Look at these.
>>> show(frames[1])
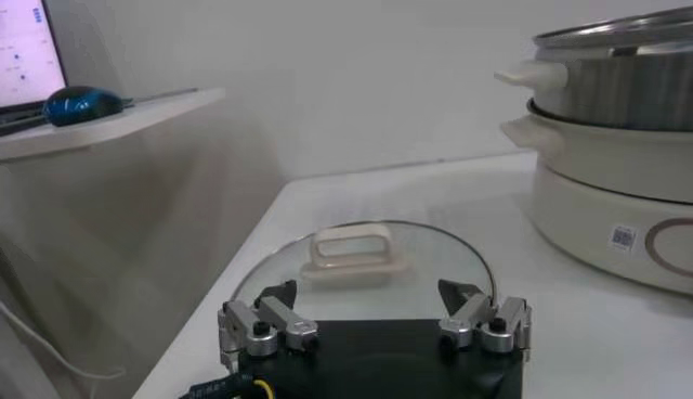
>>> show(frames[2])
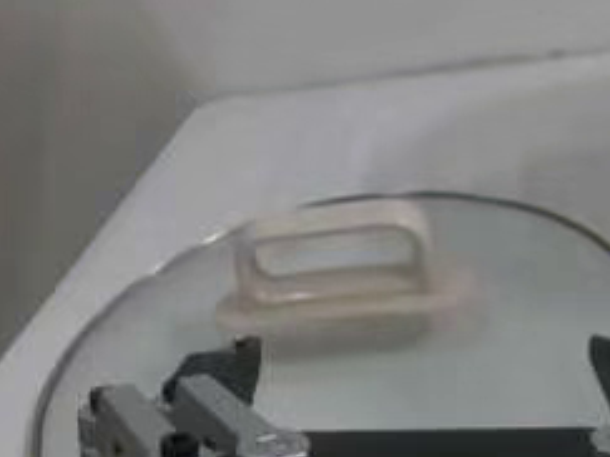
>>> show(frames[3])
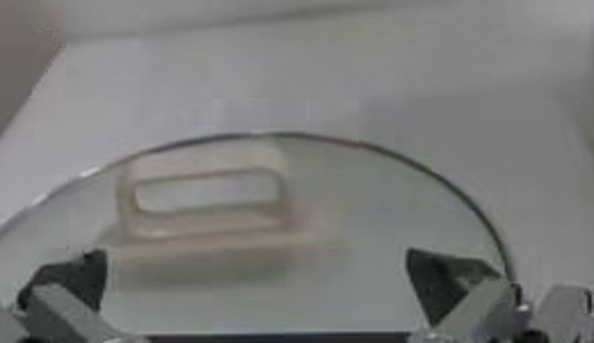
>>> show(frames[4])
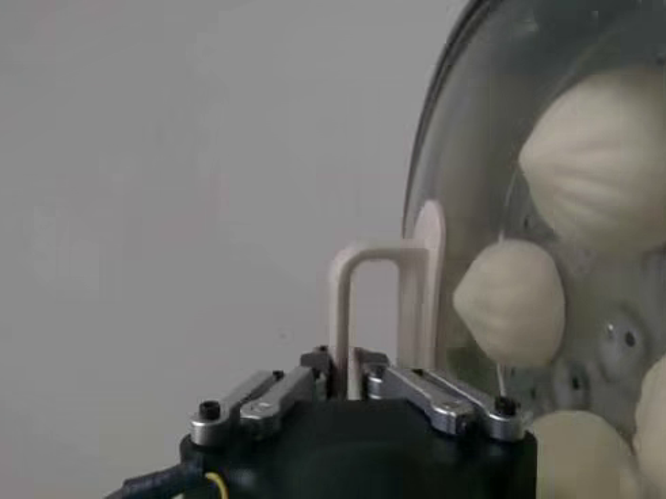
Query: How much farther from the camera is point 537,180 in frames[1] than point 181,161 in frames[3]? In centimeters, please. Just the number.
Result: 5.7
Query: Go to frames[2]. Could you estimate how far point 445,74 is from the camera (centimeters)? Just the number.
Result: 69.3
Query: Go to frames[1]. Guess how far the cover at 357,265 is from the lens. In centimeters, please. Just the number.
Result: 36.9
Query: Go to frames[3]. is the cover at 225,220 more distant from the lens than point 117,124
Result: No
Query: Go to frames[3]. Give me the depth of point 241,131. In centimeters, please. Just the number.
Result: 52.4
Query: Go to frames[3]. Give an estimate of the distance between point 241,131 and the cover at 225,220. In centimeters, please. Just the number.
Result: 16.6
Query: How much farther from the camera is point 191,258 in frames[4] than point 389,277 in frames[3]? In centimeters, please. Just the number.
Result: 11.6
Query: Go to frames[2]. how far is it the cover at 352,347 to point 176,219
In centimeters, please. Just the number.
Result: 20.1
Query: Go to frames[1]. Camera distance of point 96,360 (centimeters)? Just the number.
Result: 104.3
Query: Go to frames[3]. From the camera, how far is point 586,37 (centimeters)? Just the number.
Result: 60.1
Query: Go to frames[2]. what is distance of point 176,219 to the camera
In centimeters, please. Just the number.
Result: 54.6
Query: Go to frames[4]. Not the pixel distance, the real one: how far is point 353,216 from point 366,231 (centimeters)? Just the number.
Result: 2.3
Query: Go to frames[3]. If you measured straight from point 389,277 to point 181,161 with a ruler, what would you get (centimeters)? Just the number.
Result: 11.6
